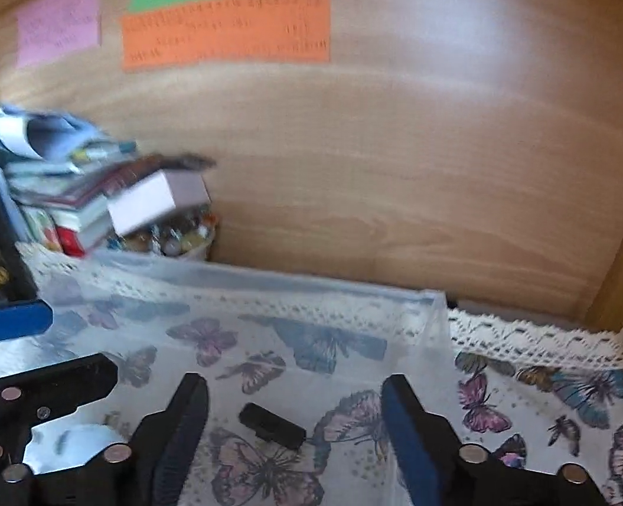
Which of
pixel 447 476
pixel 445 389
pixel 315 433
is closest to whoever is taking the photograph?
pixel 447 476

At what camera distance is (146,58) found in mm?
294

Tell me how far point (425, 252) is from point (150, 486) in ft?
1.054

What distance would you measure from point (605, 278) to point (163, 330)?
0.437 metres

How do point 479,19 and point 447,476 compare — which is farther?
point 479,19

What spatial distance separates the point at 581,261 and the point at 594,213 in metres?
0.054

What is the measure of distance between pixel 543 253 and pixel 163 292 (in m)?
0.358

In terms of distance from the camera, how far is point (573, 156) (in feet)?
0.836

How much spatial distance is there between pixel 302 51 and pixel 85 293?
28.6 cm

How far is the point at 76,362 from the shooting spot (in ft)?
0.357

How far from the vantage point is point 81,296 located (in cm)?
28.8

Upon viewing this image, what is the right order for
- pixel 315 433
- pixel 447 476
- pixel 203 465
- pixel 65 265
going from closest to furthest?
1. pixel 447 476
2. pixel 203 465
3. pixel 315 433
4. pixel 65 265

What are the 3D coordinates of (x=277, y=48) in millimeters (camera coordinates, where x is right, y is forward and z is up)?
(-26, 274, 175)

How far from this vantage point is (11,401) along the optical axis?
73 millimetres

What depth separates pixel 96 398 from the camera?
11.2 cm

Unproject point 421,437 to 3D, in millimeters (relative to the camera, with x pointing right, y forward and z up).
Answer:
(27, 77, -44)

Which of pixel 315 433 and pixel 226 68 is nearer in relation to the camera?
pixel 315 433

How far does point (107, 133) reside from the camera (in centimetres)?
34.4

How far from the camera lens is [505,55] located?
0.233 m

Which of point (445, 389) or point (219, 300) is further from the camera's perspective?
point (219, 300)

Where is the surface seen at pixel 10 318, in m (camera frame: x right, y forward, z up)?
(-0.143, 0.128, -0.027)

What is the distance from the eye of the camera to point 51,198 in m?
0.257

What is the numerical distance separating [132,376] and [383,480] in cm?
18.8
